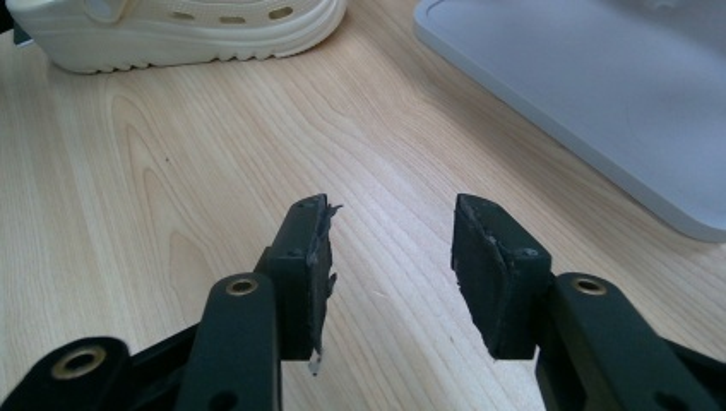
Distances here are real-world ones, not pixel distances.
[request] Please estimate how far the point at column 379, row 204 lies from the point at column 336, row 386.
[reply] 3.8 inches.
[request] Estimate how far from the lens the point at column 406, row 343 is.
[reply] 6.9 inches.
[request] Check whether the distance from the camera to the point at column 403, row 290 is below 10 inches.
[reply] Yes.
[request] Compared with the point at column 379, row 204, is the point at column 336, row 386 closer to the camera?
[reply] Yes.
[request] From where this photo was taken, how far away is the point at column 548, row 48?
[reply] 9.6 inches.
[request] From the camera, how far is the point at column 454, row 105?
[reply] 9.5 inches.
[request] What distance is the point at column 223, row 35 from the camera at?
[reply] 11.0 inches.
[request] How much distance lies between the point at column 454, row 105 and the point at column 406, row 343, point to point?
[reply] 6.0 inches.
